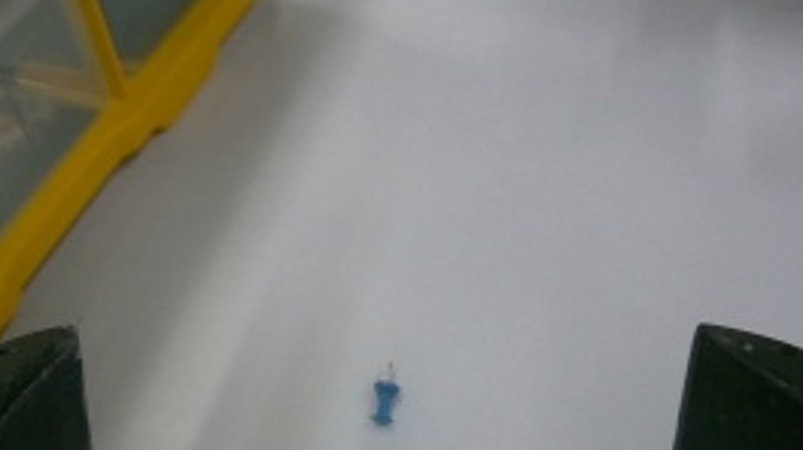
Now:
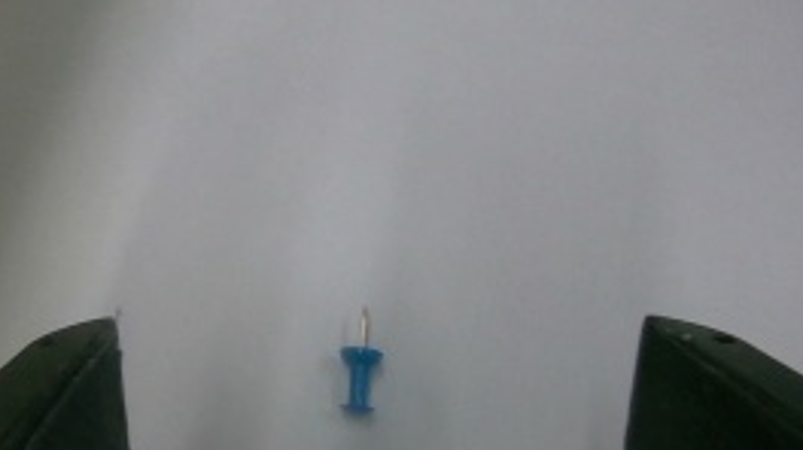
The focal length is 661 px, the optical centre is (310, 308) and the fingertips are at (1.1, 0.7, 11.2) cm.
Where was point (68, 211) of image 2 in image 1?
[213, 305]
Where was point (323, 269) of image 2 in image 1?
[368, 337]
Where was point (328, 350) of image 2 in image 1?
[366, 385]
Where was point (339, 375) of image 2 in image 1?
[371, 403]
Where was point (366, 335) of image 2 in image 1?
[392, 374]
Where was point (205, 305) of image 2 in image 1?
[290, 359]
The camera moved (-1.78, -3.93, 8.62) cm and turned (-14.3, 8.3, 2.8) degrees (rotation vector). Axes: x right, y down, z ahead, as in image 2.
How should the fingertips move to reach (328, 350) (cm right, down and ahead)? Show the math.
Match in image 1: (366, 385)
Lens distortion: small
Without the rotation = (366, 385) rotated by (14.3, -8.3, -2.8) degrees = (269, 218)
Shift in y = 218 - 350 = -132 px
Pixels from centre = 218 - 308 = -90 px
Depth = (focal length * move down - pixels from centre * move ahead) / shift = (661 * (-3.93) - (-90) * 8.62) / (-132) = (-2597.73 - (-775.8)) / (-132) = -1821.93 / (-132) = 13.8 cm
Right of the camera = (x - centre x) * depth / focal length = (328 - 310) * 13.8 / 661 = 0.4 cm
Down from the camera = (y - centre y) * depth / focal length = (350 - 308) * 13.8 / 661 = 0.9 cm
From the fingertips = (right, down, depth) - fingertips = (0.4, 0.9, 13.8) - (1.1, 0.7, 11.2) = (-0.7, 0.2, 2.6) cm
Between the fingers? no
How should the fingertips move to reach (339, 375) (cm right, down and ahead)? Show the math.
Match in image 1: (371, 403)
Lens distortion: small
Without the rotation = (371, 403) rotated by (14.3, -8.3, -2.8) degrees = (275, 236)
Shift in y = 236 - 375 = -139 px
Pixels from centre = 236 - 308 = -72 px
Depth = (focal length * move down - pixels from centre * move ahead) / shift = (661 * (-3.93) - (-72) * 8.62) / (-139) = (-2597.73 - (-620.64)) / (-139) = -1977.09 / (-139) = 14.2 cm
Right of the camera = (x - centre x) * depth / focal length = (339 - 310) * 14.2 / 661 = 0.6 cm
Down from the camera = (y - centre y) * depth / focal length = (375 - 308) * 14.2 / 661 = 1.4 cm
From the fingertips = (right, down, depth) - fingertips = (0.6, 1.4, 14.2) - (1.1, 0.7, 11.2) = (-0.5, 0.7, 3.0) cm
Between the fingers? no
